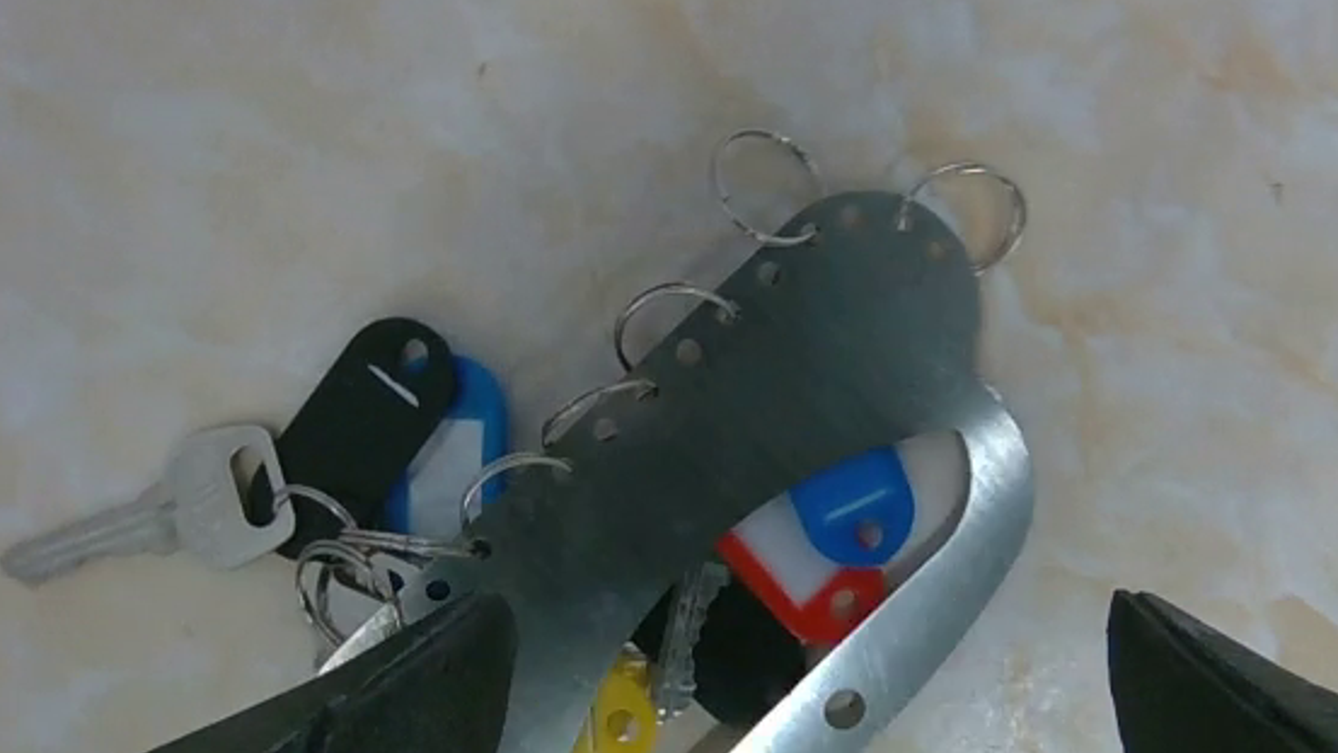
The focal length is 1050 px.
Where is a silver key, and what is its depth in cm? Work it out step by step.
Pixel: (189, 514)
Edge pixels: (34, 585), (280, 470)
Size in pixels = sqrt((280 - 34)^2 + (585 - 470)^2) = 272 px
Physical size: about 4.9 cm
Distance = focal length * physical size / size in pixels = 1050 * 4.9 / 272 = 18.9 cm
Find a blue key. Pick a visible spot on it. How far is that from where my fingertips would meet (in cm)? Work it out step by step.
Where the fingertips would meet: pixel (808, 620), depth: about 14.9 cm
Blue key: pixel (852, 502), depth: about 19.8 cm
Forward = object depth - fingertip depth = 19.8 - 14.9 = 4.9 cm
Right of the fingertips: about 0.8 cm
Down from the fingertips: about -1.6 cm
Total distance = sqrt(forward^2 + right^2 + down^2) = sqrt(4.9^2 + 0.8^2 + (-1.6)^2) = 5.2 cm
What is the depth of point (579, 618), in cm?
18.8
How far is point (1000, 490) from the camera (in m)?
0.21
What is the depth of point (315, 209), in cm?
18.6
